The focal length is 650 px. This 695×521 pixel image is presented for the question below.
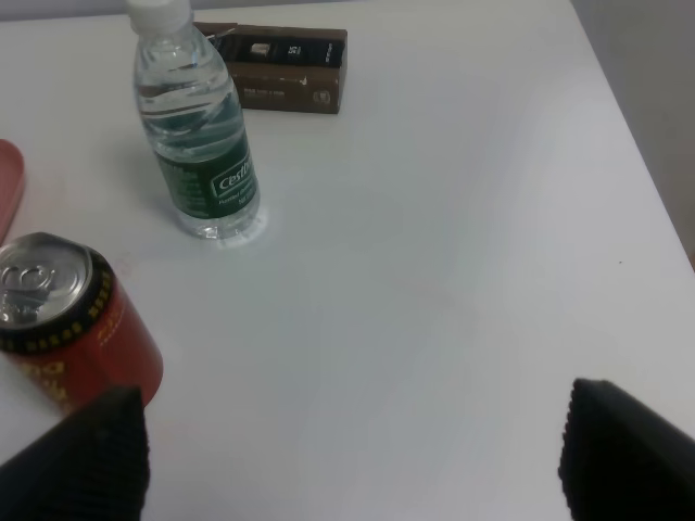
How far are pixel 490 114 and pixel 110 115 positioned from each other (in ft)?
1.029

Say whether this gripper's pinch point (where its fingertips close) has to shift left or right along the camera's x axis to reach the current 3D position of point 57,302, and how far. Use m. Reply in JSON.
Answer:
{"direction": "left", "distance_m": 0.138}

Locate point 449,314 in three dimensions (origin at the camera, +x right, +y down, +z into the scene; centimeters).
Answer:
(6.8, 3.2, 42.6)

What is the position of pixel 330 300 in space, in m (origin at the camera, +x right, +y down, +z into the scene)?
(-0.010, 0.023, 0.435)

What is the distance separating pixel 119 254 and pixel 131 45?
24.4 cm

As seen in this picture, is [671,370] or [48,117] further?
[48,117]

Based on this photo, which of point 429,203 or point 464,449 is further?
point 429,203

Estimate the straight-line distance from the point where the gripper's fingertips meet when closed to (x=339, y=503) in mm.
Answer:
255

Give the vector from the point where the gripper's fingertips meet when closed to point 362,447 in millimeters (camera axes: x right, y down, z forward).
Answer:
(5, 73, 254)

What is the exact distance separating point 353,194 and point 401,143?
66 mm

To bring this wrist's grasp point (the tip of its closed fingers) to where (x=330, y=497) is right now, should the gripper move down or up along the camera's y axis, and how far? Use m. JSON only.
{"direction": "down", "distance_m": 0.095}

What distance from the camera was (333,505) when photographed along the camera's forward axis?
1.164 ft

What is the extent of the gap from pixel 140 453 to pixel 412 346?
1.020 ft

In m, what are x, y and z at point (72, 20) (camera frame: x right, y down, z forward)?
(-0.259, -0.234, 0.629)

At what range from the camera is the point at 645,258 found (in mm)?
450

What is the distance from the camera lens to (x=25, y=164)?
0.515m

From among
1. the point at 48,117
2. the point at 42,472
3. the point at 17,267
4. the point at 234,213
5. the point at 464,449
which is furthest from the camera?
the point at 48,117

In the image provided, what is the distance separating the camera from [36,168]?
51.2 centimetres

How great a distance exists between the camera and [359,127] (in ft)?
1.750

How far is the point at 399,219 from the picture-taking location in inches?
18.70

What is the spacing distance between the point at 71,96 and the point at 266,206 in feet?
0.710

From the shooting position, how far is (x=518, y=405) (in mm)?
387

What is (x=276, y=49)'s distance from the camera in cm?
53.1

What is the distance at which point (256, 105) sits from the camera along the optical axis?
1.774 ft

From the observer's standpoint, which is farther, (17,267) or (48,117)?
(48,117)

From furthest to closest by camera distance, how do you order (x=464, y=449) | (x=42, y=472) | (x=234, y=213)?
(x=234, y=213) → (x=464, y=449) → (x=42, y=472)

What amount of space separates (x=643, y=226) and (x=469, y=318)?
0.494 feet
